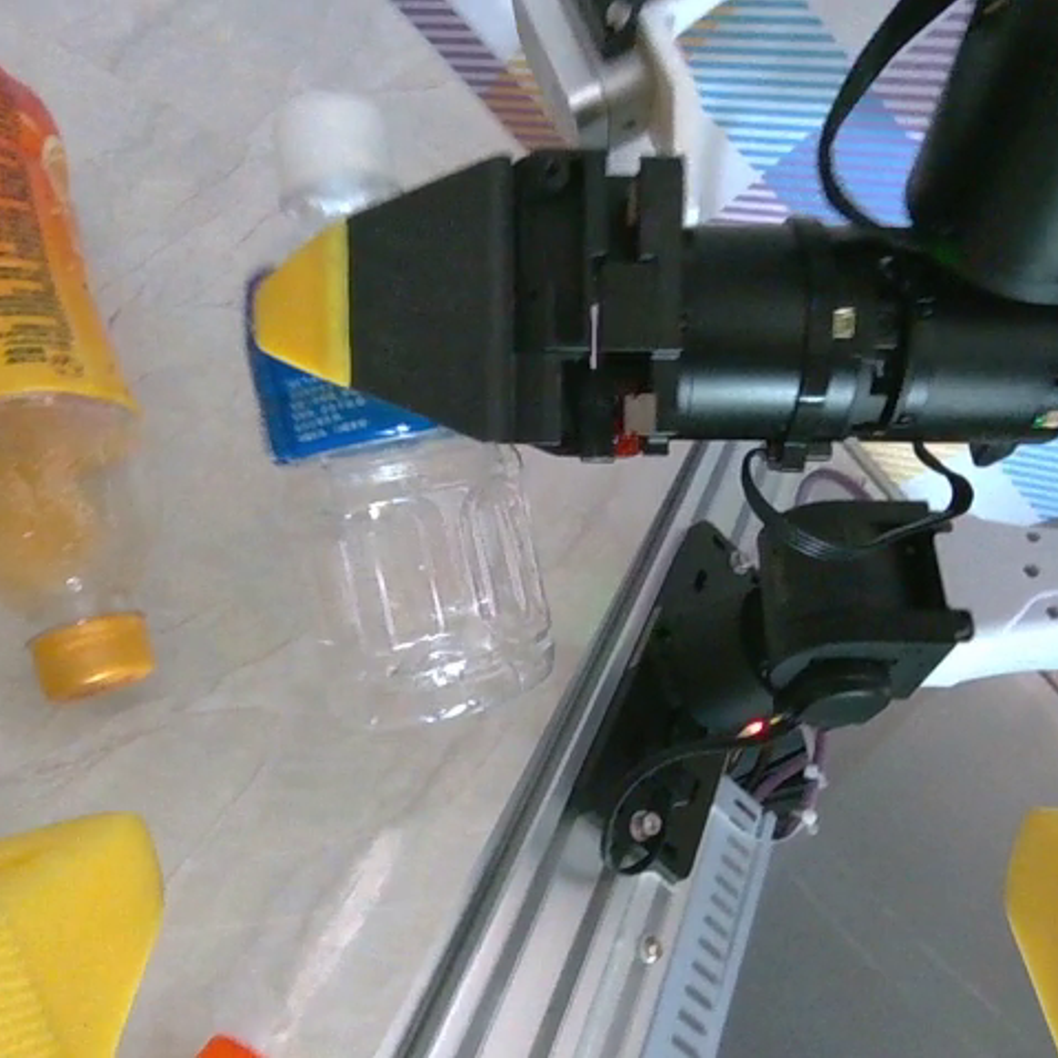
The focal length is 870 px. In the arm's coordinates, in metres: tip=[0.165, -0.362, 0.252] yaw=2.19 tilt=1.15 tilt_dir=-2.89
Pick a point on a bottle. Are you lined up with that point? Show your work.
Bottle: pixel (20, 407)
Where the gripper would land if lowered straight down: (71, 994)
Offset right in the picture ~ -0.066 m
Offset up in the picture ~ 0.139 m
Picture right, in the arm's axes = (cos(yaw), sin(yaw)) = (cos(2.19), sin(2.19)) = (-0.580, 0.814)
Picture up, in the arm's axes = (-sin(yaw), cos(yaw)) = (-0.814, -0.580)
Move = offset right * picture right + offset up * picture up = -0.066 * (-0.580, 0.814) + 0.139 * (-0.814, -0.580) = (-0.075, -0.134) m
Target = tip + move = (0.165, -0.362) + (-0.075, -0.134) = (0.090, -0.496) m
Distance to move = sqrt((-0.075)**2 + (-0.134)**2) = 0.154 m
Lined up (within 0.02 m)? 0.154 >= 0.02, so no
